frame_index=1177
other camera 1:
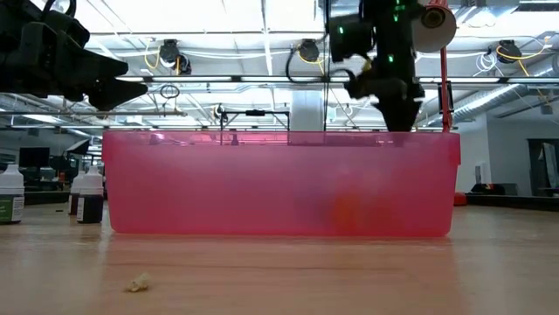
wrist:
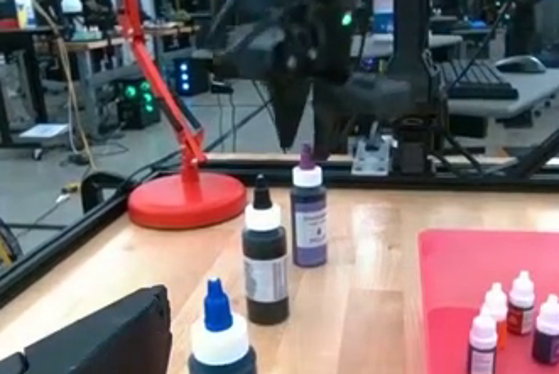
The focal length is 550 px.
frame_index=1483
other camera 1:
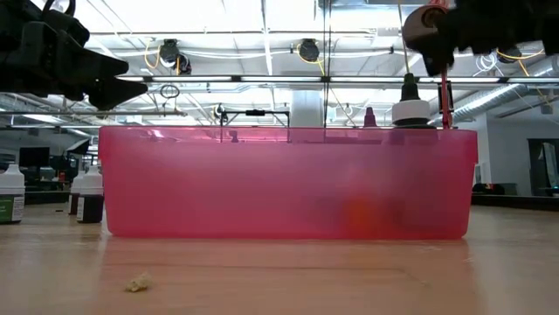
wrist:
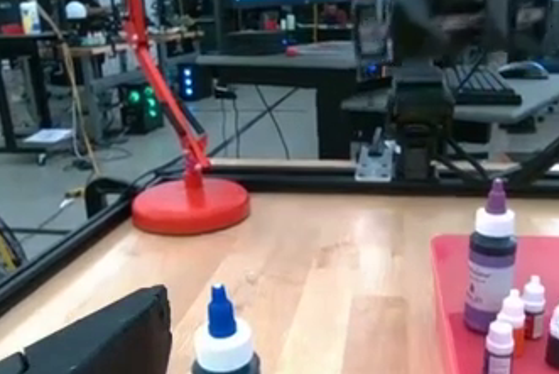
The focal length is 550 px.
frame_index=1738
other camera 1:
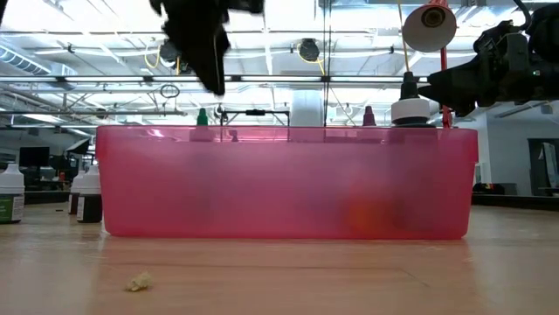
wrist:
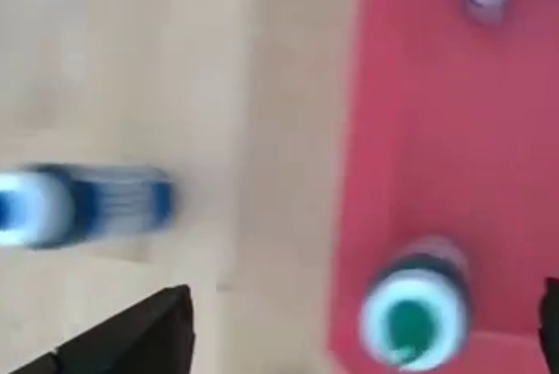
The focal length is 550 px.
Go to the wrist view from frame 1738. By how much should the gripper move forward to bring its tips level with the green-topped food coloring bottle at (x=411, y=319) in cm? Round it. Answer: ~4 centimetres
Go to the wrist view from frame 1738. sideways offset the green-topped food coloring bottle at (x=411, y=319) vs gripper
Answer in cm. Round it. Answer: 2 centimetres to the right
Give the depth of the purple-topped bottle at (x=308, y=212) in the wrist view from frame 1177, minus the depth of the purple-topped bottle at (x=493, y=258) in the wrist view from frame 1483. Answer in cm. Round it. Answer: 12 centimetres
